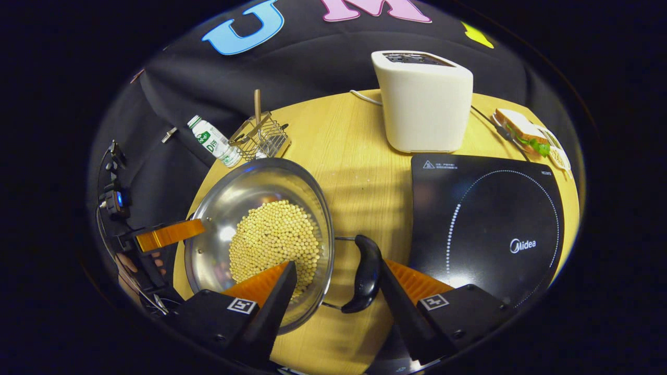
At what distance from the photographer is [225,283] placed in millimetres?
196

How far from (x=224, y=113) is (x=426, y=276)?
0.905 metres

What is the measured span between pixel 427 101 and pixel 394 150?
0.132m

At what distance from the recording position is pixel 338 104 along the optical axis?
0.436 meters

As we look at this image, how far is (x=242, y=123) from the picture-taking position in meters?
0.656

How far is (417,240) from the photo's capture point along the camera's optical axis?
14.5 centimetres

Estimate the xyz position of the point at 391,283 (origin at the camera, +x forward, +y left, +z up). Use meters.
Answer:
(0.100, -0.041, -0.076)

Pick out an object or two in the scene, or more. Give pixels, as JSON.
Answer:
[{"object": "induction cooktop", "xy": [484, 224]}]

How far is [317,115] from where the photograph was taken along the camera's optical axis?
0.428 meters

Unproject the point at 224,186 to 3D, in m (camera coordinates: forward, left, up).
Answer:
(0.247, 0.190, 0.010)

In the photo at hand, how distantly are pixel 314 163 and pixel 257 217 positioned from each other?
0.157 meters

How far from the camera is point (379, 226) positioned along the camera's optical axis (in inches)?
8.47

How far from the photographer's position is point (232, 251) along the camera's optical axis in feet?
0.784

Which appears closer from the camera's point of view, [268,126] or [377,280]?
[377,280]

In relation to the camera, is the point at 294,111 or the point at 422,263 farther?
the point at 294,111

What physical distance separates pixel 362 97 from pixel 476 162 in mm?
388

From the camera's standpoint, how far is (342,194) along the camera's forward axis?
0.263 meters

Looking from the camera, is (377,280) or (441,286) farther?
(377,280)
